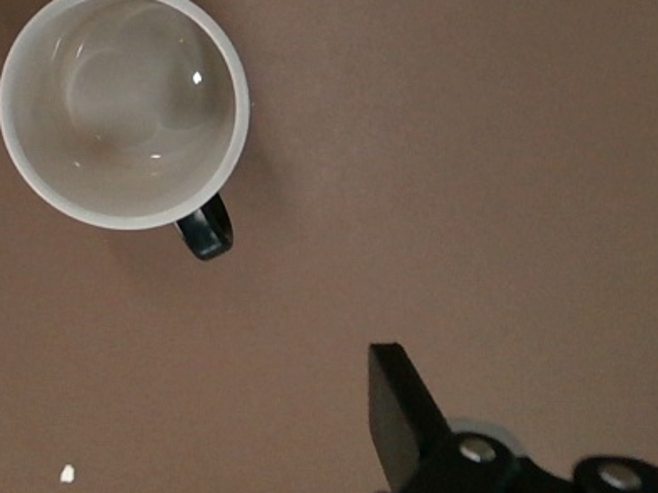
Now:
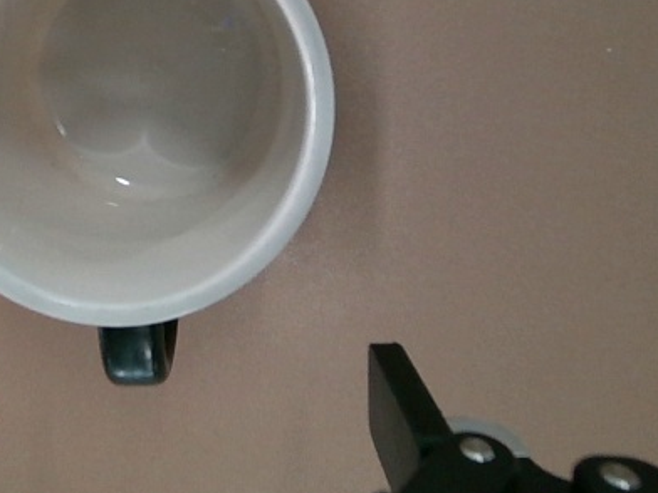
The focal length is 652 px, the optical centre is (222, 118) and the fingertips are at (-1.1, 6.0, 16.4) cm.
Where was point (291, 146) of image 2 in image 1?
[233, 92]
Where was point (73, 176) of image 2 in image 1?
[127, 166]
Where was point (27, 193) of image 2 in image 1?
[105, 180]
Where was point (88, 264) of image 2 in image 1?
[154, 198]
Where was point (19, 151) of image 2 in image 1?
[88, 163]
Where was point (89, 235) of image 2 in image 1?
[149, 186]
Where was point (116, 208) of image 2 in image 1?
[157, 174]
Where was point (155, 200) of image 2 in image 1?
[181, 158]
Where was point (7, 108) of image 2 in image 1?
[69, 142]
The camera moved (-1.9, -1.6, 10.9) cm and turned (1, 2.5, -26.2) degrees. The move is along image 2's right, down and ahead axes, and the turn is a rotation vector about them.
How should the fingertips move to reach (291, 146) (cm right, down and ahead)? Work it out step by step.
Same point in image 1: (233, 92)
Lens distortion: small
With the camera's turn undone = (233, 92) rotated by (-1, -2.5, 26.2) degrees = (213, 104)
Shift in x = 213 - 291 = -78 px
Pixels from centre = 213 - 222 = -9 px
Depth = (focal length · move right - pixels from centre · move ahead) / shift = (652 · (-1.9) - (-9) · 10.9) / (-78) = (-1238.8 - (-98.1)) / (-78) = -1140.7 / (-78) = 14.6 cm
Right of the camera = (x - centre x) · depth / focal length = (291 - 222) · 14.6 / 652 = 1.5 cm
Down from the camera = (y - centre y) · depth / focal length = (146 - 118) · 14.6 / 652 = 0.6 cm
From the fingertips = (right, down, depth) - fingertips = (1.5, 0.6, 14.6) - (-1.1, 6.0, 16.4) = (2.6, -5.4, -1.8) cm
Would closing now pinch that exact spot? no
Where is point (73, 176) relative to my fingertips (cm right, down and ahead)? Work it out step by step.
Same point in image 1: (127, 166)
Lens distortion: small
With the camera's turn undone = (127, 166) rotated by (-1, -2.5, 26.2) degrees = (84, 124)
Shift in y = 124 - 176 = -52 px
Pixels from centre = 124 - 118 = 6 px
Depth = (focal length · move down - pixels from centre · move ahead) / shift = (652 · (-1.6) - 6 · 10.9) / (-52) = (-1043.2 - 65.4) / (-52) = -1108.6 / (-52) = 21.3 cm
Right of the camera = (x - centre x) · depth / focal length = (73 - 222) · 21.3 / 652 = -4.9 cm
Down from the camera = (y - centre y) · depth / focal length = (176 - 118) · 21.3 / 652 = 1.9 cm
From the fingertips = (right, down, depth) - fingertips = (-4.9, 1.9, 21.3) - (-1.1, 6.0, 16.4) = (-3.8, -4.1, 4.9) cm
Would closing now pinch that exact spot? no
